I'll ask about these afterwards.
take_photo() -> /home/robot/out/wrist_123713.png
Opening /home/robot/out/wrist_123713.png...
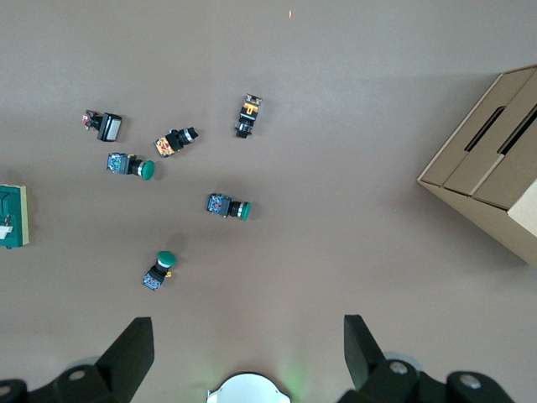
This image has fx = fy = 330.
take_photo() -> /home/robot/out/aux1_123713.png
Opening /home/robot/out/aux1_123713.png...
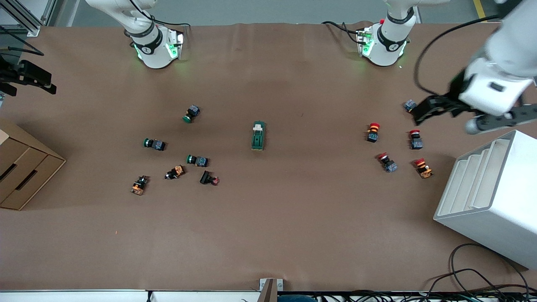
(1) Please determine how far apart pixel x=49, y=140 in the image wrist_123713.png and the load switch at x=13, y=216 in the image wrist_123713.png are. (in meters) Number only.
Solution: 0.162
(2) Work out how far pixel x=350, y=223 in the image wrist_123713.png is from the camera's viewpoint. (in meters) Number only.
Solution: 0.650
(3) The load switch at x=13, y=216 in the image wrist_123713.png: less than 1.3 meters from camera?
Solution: Yes.
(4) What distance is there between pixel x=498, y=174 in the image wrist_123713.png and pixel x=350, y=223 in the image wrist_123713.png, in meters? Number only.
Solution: 0.271
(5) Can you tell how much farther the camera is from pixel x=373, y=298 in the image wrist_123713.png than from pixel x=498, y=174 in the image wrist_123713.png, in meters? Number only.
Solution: 0.245
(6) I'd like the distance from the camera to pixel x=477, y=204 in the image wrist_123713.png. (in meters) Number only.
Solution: 0.460
